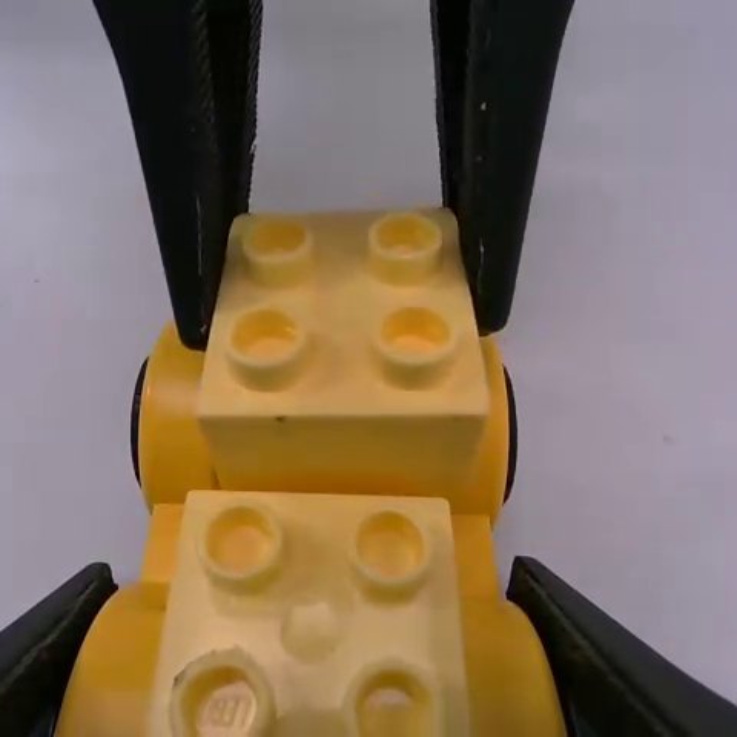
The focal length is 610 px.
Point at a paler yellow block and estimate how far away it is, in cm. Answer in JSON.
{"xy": [343, 376], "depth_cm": 7.0}
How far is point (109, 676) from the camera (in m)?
0.069
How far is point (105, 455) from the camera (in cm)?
12.1
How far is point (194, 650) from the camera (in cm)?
6.2
